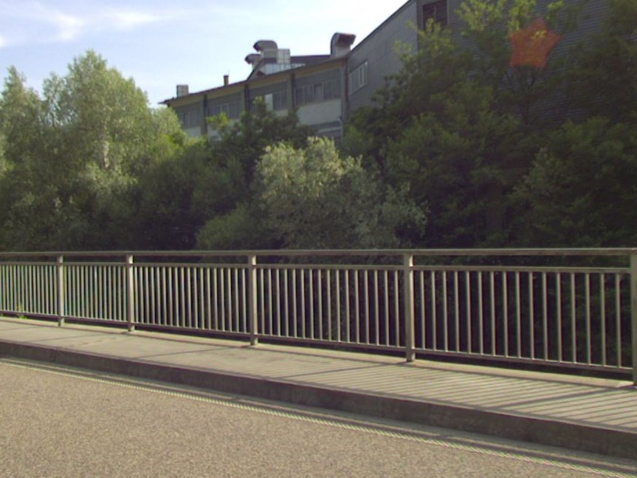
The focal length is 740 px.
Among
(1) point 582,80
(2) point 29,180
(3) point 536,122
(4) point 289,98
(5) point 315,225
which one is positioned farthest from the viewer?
(4) point 289,98

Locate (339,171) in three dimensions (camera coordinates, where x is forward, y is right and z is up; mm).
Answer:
(27045, 729, 2391)

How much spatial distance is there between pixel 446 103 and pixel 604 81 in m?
6.68

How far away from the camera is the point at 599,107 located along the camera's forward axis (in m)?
33.2

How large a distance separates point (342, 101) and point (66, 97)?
23.1 m

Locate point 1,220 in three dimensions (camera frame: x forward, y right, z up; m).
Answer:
(48.02, -21.44, 1.25)

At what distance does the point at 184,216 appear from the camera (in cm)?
3875

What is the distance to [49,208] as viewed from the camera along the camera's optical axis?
42.1m

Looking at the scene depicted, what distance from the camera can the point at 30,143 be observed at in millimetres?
41598

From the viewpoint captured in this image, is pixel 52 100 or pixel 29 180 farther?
pixel 52 100

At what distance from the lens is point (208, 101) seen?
226 ft

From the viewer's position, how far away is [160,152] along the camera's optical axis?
4145 centimetres

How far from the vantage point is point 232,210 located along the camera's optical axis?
127 feet

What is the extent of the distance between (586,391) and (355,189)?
11.2 metres

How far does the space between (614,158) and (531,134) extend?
566 centimetres

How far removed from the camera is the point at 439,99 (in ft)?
102

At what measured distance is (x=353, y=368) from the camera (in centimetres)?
2882

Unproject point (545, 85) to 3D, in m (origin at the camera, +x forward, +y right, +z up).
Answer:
(37.26, 10.94, 7.29)

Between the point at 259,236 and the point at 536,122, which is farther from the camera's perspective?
the point at 536,122

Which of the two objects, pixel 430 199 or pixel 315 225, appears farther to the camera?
pixel 430 199

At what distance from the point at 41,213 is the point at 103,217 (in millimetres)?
4694

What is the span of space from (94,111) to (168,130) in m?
5.89

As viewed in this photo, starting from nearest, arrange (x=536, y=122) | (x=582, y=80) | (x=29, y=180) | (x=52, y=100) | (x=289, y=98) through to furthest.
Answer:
(x=582, y=80), (x=536, y=122), (x=29, y=180), (x=52, y=100), (x=289, y=98)
